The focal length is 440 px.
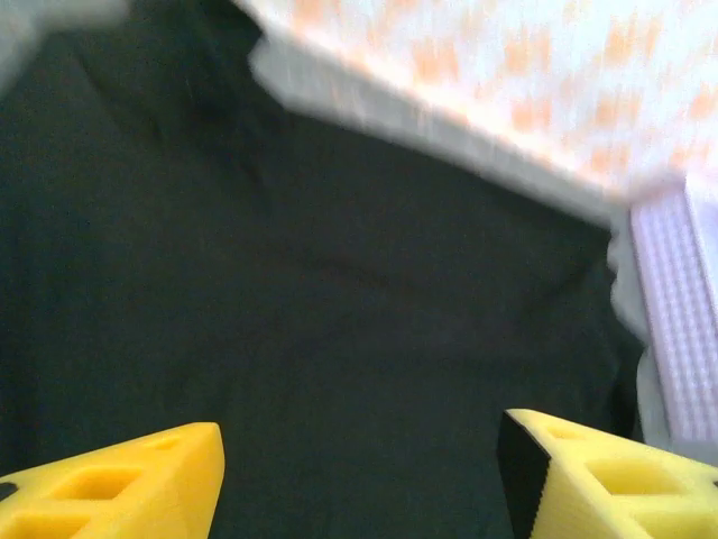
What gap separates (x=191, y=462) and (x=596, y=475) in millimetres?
67

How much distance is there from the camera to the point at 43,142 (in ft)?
0.998

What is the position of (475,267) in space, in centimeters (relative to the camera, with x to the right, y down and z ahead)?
(12.7, -0.3, 46.1)

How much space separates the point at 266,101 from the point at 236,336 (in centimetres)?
21.4

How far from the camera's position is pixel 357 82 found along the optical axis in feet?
1.513

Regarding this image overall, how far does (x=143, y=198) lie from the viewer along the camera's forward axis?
32.4 cm

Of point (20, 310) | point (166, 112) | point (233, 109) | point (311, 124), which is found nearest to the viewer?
point (20, 310)

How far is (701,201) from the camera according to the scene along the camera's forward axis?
0.597 meters

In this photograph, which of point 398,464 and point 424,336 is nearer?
point 398,464

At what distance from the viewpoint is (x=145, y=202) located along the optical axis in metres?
0.324

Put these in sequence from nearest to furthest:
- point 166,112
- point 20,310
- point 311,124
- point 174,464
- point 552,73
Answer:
point 174,464 → point 20,310 → point 166,112 → point 311,124 → point 552,73

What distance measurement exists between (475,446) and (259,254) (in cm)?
25.6

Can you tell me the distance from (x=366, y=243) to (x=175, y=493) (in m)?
0.343

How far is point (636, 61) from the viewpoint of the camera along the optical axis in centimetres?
44.1

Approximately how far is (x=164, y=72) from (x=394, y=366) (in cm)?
31.0

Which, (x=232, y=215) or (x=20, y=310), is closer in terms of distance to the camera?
(x=20, y=310)

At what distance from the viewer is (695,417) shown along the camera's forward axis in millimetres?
511

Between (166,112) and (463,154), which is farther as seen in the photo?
(463,154)

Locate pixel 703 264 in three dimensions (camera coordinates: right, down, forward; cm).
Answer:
(42.3, -0.7, 52.7)

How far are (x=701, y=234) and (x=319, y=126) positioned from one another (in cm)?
48.6

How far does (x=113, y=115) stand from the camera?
330 millimetres

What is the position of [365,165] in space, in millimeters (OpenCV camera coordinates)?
(11, -103, 432)

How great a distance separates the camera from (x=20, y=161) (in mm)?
294
